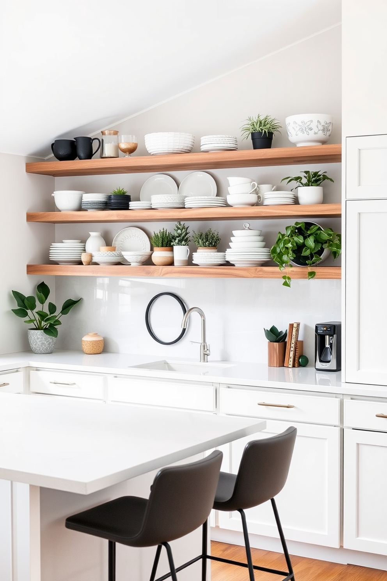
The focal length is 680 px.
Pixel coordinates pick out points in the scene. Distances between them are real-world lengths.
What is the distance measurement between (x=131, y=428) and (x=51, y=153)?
295 cm

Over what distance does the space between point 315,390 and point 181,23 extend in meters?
2.01

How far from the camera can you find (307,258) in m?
3.77

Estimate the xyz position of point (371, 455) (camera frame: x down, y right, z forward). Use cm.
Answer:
(79, 85, 324)

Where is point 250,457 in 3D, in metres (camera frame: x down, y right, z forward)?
(0.53, 0.18, 2.17)

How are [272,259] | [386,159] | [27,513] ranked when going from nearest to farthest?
[27,513]
[386,159]
[272,259]

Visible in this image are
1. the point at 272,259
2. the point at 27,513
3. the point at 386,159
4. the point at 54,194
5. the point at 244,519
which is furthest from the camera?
the point at 54,194

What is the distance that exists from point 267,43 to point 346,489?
249cm

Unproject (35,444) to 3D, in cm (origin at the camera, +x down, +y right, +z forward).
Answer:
(48, -49, 211)

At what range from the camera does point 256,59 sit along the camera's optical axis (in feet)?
13.4

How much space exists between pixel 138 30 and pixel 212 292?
5.34 feet

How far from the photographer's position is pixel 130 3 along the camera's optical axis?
3266 mm

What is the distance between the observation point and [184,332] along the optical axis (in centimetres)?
438

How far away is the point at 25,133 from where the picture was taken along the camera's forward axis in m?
4.30

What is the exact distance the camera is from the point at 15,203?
455cm

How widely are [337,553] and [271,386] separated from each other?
915 mm

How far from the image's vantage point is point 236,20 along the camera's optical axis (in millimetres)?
3559

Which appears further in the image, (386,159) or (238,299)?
(238,299)

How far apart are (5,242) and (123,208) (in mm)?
836

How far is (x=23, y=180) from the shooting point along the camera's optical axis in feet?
15.1

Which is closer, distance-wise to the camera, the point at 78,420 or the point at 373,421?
the point at 78,420

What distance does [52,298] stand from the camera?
16.1 feet
